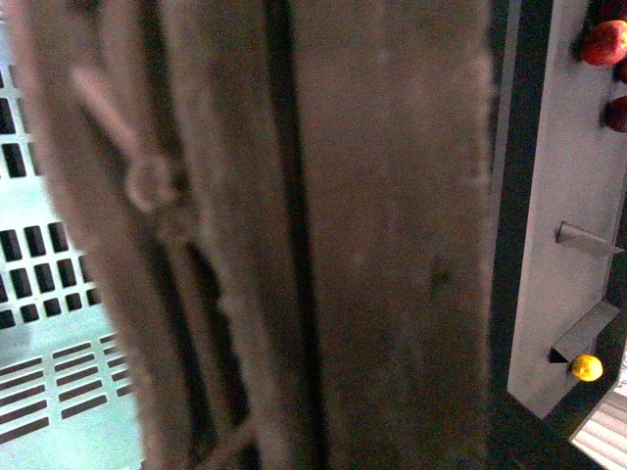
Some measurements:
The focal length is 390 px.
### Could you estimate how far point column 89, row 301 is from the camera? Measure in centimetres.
28.1 centimetres

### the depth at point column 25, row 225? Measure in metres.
0.256 metres

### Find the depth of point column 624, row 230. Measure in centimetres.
104.7 centimetres

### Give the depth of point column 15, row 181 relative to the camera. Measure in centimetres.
24.8 centimetres

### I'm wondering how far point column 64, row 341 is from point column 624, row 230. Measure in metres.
1.282 metres

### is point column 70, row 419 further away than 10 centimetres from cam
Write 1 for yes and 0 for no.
1

